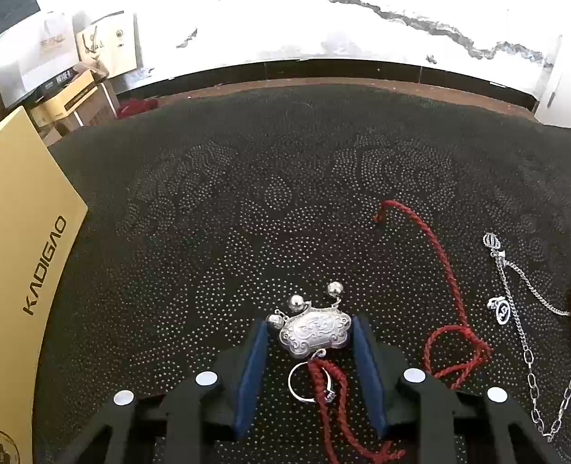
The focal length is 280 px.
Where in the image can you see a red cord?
(451, 278)

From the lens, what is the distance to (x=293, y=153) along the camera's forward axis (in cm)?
20.1

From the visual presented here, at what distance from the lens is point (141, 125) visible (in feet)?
0.88

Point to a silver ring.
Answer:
(300, 380)

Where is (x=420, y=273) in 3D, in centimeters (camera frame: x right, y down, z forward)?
(7.1, 2.1, 13.5)

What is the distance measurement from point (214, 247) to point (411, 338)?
0.12 metres

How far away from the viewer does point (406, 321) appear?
0.396 feet

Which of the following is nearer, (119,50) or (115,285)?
(115,285)

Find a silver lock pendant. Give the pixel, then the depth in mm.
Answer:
[313, 332], 115 mm

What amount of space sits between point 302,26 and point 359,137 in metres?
1.25

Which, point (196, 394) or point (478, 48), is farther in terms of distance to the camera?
point (478, 48)

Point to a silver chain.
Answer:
[530, 361]

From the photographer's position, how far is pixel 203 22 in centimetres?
104.9

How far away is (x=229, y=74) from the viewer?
128.2cm

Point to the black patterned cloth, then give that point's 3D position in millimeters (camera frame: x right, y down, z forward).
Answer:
[259, 209], at (-16, -14, 171)

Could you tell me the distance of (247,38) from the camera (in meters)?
1.13

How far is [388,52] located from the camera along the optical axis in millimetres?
1124

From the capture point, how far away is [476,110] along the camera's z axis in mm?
242

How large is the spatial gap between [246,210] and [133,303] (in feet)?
0.29

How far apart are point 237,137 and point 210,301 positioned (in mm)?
142

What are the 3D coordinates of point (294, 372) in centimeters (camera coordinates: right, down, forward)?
(0.3, 6.2, 11.4)

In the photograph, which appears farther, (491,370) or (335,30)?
(335,30)
